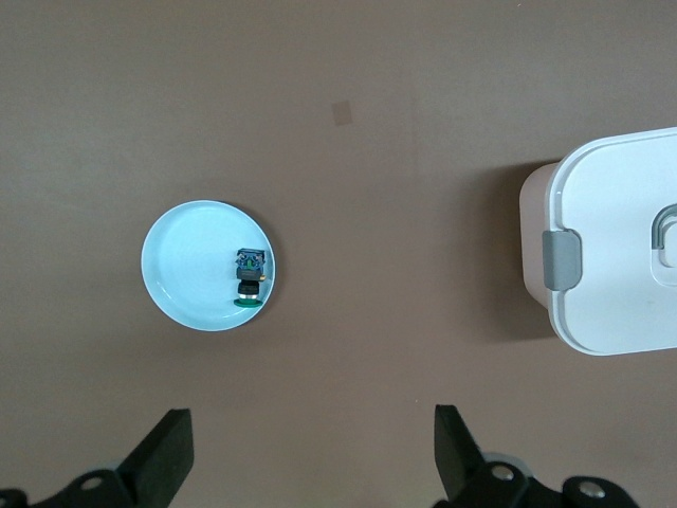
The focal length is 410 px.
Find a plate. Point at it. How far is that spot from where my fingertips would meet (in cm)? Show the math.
Where the fingertips would meet: at (316, 413), depth ~ 16.4 cm
Plate: at (194, 242), depth ~ 57.5 cm
Forward = object depth - fingertip depth = 57.5 - 16.4 = 41.1 cm
Right of the fingertips ~ -19.7 cm
Down from the fingertips ~ -8.4 cm
Straight-line distance = sqrt(forward**2 + right**2 + down**2) = sqrt(41.1**2 + (-19.7)**2 + (-8.4)**2) = 46.3 cm
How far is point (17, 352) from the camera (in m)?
0.607
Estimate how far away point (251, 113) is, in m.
0.546
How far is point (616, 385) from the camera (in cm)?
62.4
